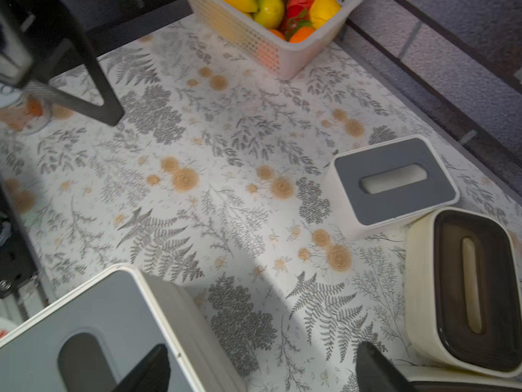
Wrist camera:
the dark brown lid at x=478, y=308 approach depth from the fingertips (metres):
0.174
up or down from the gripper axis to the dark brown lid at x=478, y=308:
down
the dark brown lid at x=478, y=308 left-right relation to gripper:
right
